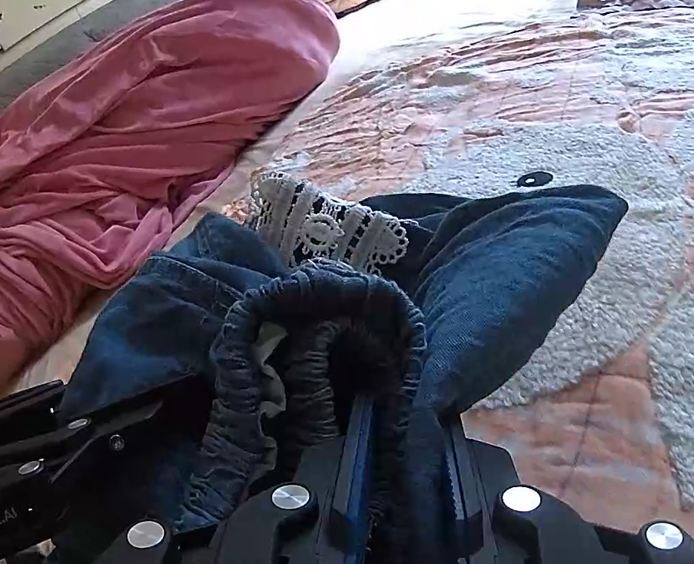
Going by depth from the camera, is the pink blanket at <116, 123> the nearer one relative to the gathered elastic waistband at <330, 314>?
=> No.
